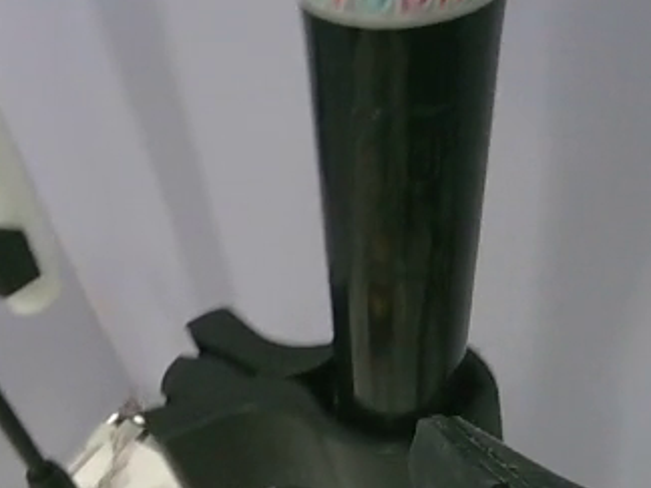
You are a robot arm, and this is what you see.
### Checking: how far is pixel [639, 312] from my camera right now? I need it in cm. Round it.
around 30 centimetres

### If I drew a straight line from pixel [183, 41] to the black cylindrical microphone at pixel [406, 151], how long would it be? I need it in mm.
around 225 millimetres

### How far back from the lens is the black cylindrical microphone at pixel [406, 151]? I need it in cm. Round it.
around 15 centimetres

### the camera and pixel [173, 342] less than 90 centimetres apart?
yes

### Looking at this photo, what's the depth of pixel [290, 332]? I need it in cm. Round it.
around 45 centimetres

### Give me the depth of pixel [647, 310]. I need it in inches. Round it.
around 12 inches

